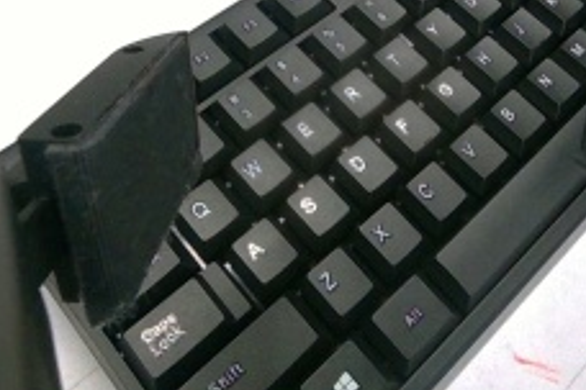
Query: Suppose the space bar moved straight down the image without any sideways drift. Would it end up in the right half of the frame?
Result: yes
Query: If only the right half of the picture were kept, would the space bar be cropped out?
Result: no
